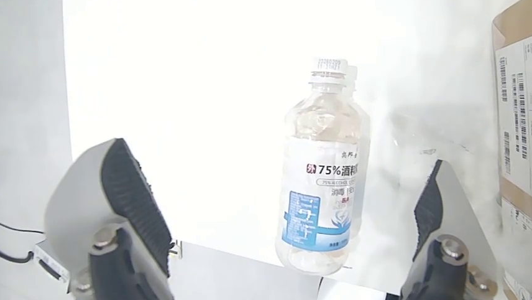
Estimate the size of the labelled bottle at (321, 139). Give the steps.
Physical size ≈ 17.6 cm
Edges: (311, 273), (328, 58)
Apparent size = sqrt((328 - 311)^2 + (273 - 58)^2) = 216 px
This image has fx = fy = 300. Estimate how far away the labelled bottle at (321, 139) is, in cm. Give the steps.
Distance = focal length * physical size / apparent size = 300 * 17.6 / 216 = 24.4 cm
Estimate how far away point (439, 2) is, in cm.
24.0
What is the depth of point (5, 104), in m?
1.273
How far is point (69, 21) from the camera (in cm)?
35.2
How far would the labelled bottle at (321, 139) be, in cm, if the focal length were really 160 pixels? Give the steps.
Distance = focal length * physical size / apparent size = 160 * 17.6 / 216 = 13.0 cm
